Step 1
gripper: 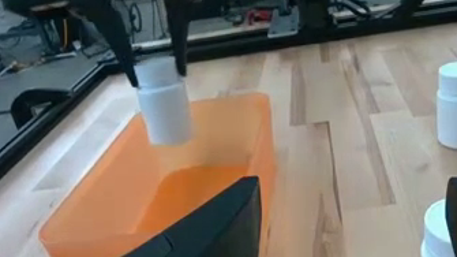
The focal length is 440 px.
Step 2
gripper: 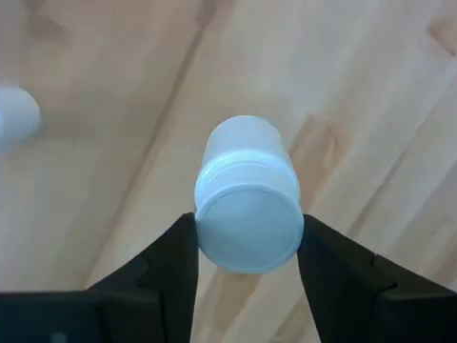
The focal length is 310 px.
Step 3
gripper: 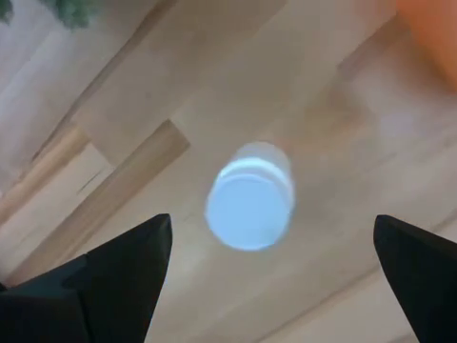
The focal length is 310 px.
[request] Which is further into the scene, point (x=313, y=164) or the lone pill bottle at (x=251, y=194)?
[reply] Point (x=313, y=164).
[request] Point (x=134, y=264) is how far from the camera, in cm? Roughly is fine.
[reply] Approximately 8 centimetres.
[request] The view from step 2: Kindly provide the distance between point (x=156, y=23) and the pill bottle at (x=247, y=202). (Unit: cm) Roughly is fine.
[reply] Approximately 18 centimetres.
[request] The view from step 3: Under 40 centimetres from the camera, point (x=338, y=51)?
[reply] Yes.
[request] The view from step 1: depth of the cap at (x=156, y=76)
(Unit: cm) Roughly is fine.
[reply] Approximately 37 centimetres.
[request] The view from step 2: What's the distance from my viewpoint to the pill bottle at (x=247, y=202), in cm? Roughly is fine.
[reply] Approximately 10 centimetres.
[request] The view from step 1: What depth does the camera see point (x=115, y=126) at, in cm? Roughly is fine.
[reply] Approximately 56 centimetres.
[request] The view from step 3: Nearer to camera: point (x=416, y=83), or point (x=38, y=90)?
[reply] Point (x=416, y=83).
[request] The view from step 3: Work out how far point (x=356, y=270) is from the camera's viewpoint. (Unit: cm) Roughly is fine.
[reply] Approximately 21 centimetres.
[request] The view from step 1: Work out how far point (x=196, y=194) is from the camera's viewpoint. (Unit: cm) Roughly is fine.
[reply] Approximately 39 centimetres.
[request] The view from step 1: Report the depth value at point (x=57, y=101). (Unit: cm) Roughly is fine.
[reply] Approximately 65 centimetres.
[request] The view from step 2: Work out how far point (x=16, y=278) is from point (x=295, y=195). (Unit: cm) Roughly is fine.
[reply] Approximately 28 centimetres.
